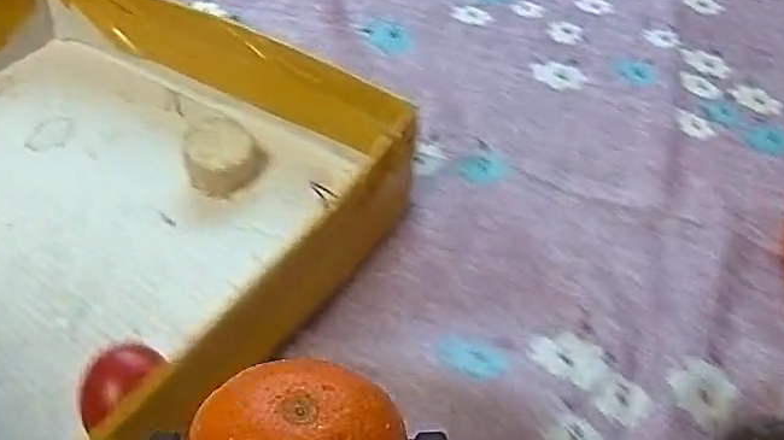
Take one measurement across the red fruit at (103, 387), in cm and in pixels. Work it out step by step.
Actual span ≈ 2.9 cm
Endpoints: (78, 412), (148, 345)
Span in the image = √((148 - 78)² + (412 - 345)²) = 97 px
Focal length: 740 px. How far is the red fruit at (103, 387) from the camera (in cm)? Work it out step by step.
Distance from the camera = focal length · actual span / span in the image = 740 · 2.9 / 97 = 22.1 cm
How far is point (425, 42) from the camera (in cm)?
35.0
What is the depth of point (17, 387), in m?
0.239
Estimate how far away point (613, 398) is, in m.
0.213
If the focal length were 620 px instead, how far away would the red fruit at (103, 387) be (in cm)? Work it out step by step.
Distance from the camera = focal length · actual span / span in the image = 620 · 2.9 / 97 = 18.5 cm
